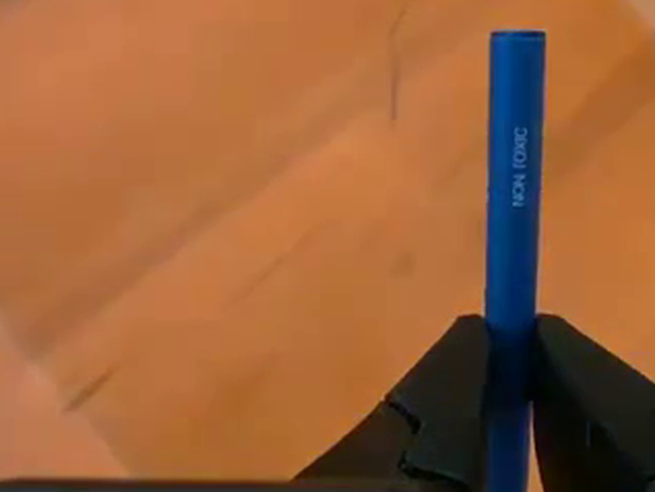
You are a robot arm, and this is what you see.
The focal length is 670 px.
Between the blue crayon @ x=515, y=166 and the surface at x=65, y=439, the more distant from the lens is the surface at x=65, y=439.
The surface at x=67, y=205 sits 0.16 m from the camera.
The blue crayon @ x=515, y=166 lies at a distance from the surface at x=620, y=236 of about 0.09 m.
